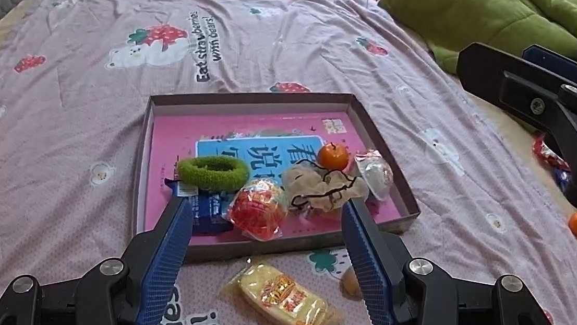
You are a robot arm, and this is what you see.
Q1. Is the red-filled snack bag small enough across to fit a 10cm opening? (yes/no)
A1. Yes

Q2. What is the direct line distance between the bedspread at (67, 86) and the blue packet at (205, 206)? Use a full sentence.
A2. The actual distance between the bedspread and the blue packet is close to 33.0cm.

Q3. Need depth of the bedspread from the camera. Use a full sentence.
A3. Judging by eye, the bedspread is 44.5cm from the camera.

